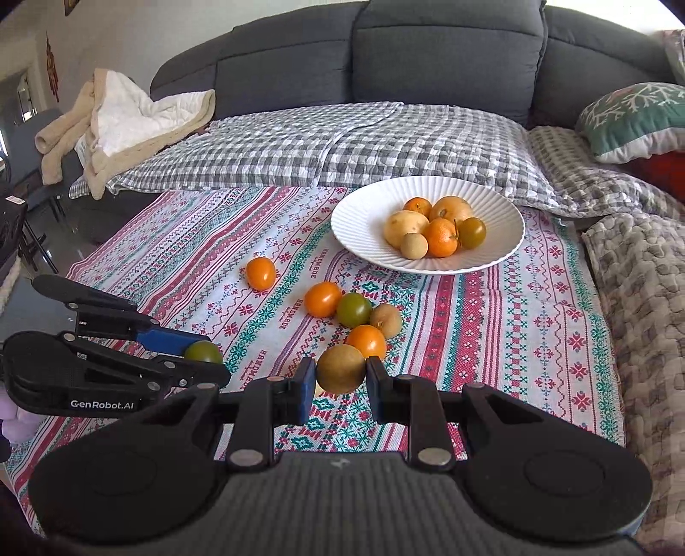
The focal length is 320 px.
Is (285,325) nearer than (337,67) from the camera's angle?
Yes

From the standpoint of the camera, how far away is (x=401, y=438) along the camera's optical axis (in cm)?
19.3

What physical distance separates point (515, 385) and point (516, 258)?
16.3 centimetres

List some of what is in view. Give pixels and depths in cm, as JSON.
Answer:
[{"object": "grey sofa", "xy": [428, 51], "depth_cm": 68.6}, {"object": "beige blanket", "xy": [120, 124], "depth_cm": 94.6}, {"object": "brown round fruit", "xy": [341, 369], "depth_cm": 13.3}, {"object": "checked quilt", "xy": [321, 141], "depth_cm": 50.5}]

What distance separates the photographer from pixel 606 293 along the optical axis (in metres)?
0.253

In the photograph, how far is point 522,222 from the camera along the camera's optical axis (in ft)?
0.953

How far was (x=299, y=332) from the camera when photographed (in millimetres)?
279

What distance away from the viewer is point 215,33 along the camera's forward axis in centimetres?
106.8

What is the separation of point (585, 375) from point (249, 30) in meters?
1.469

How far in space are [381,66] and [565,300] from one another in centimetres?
86.5

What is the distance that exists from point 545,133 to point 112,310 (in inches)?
34.64

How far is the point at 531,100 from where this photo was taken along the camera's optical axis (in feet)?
2.091

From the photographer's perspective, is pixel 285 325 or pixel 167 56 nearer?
pixel 285 325

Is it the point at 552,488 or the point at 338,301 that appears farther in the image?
the point at 338,301

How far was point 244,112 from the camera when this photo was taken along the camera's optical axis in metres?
1.012

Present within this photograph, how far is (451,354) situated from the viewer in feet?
0.775

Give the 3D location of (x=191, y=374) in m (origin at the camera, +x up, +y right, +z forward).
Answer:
(-0.051, -0.090, 0.173)

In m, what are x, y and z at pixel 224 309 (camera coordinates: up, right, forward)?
(-0.020, -0.119, 0.313)
